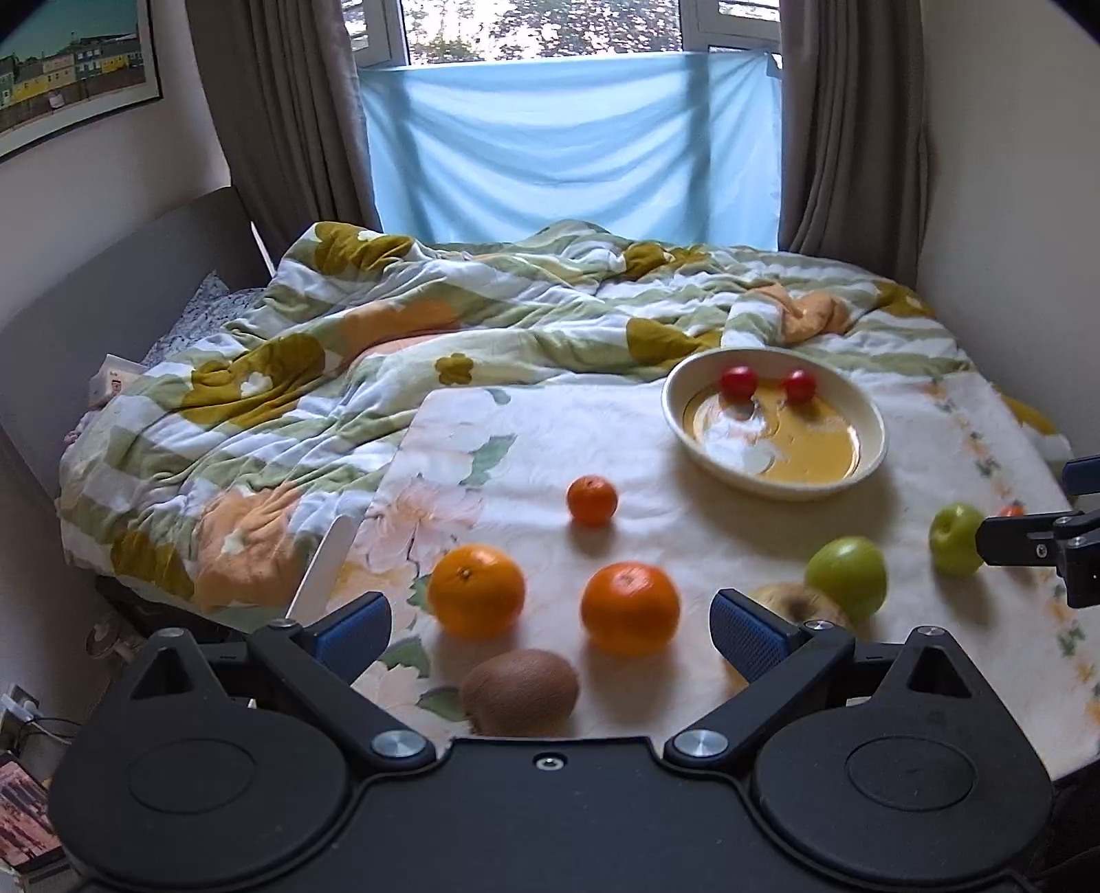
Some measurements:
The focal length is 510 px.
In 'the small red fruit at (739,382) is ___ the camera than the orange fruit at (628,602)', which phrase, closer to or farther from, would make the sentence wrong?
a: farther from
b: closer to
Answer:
b: closer to
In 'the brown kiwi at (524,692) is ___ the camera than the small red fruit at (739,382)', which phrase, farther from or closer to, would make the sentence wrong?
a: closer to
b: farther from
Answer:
b: farther from
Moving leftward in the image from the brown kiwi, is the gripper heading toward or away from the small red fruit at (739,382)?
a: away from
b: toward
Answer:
a: away from
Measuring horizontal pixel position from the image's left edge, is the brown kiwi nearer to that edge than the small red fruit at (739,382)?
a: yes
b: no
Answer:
a: yes
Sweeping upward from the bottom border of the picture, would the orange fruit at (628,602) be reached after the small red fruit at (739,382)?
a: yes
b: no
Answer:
b: no
